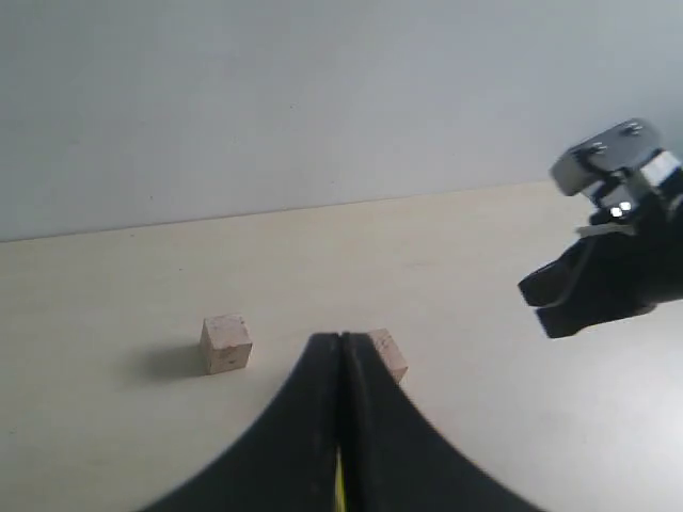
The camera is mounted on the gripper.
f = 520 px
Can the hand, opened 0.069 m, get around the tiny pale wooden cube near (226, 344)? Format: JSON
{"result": true}
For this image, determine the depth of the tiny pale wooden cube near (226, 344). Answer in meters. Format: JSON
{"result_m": 0.504}
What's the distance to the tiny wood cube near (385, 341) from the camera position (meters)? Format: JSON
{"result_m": 0.547}
